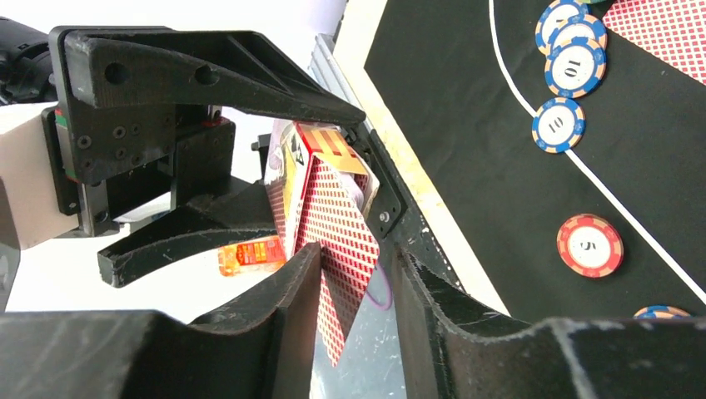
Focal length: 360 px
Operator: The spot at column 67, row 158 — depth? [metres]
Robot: approx. 0.140 metres
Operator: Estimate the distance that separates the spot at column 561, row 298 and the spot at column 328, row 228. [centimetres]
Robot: approx. 21.9 centimetres
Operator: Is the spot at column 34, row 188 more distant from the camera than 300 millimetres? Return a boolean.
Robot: false
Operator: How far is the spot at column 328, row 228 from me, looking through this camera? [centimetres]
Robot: approx. 14.0 centimetres
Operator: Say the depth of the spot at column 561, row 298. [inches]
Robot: approx. 10.6 inches
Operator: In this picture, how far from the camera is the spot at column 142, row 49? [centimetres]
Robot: approx. 12.8 centimetres
